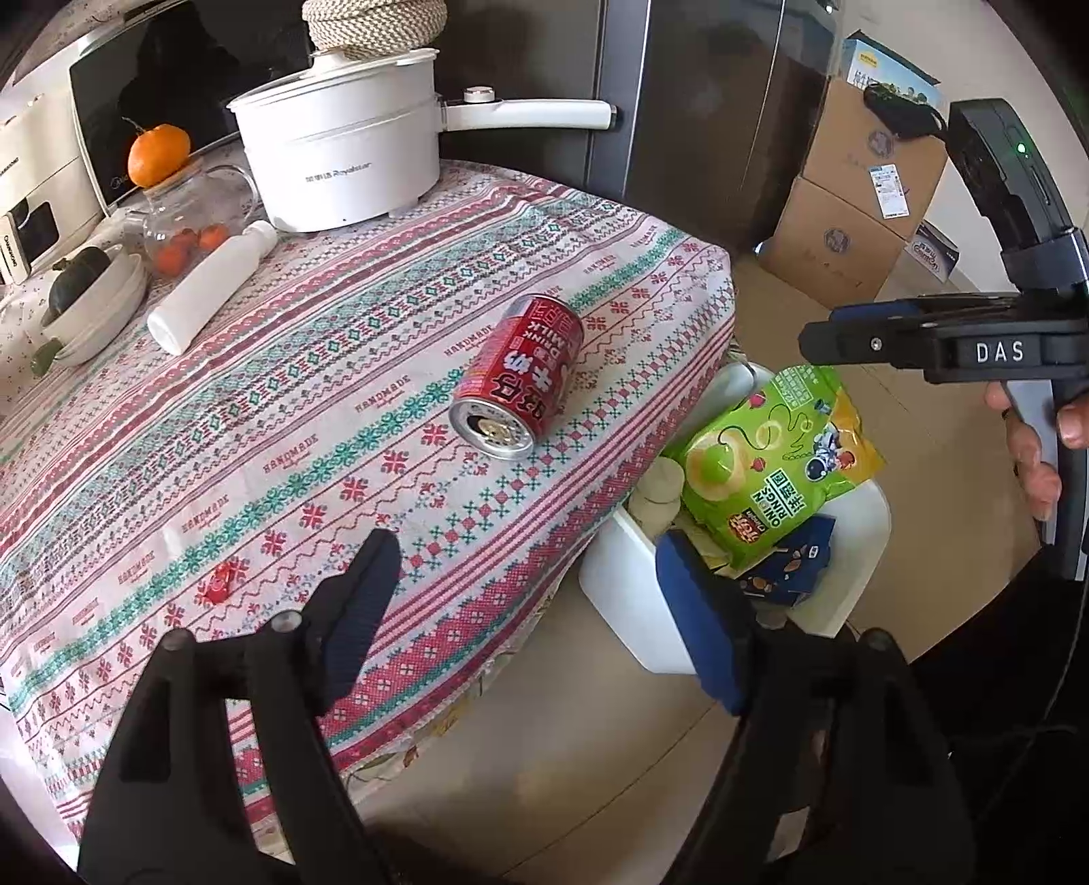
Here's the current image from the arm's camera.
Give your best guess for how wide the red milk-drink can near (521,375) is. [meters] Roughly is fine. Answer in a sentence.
The width across the red milk-drink can near (521,375) works out to 0.05m.
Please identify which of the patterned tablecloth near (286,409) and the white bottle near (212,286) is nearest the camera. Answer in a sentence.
Of the patterned tablecloth near (286,409) and the white bottle near (212,286), the lower depth value goes to the patterned tablecloth.
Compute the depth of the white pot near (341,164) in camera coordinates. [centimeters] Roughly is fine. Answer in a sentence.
Along the camera's viewing axis, the white pot near (341,164) is 30cm out.
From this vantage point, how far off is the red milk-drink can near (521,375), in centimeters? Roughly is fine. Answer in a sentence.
Measured from the camera, the red milk-drink can near (521,375) is 20cm away.
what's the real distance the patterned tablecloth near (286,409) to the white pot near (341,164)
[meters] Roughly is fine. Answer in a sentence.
In the real scene, the patterned tablecloth near (286,409) and the white pot near (341,164) are separated by 0.24m, point to point.
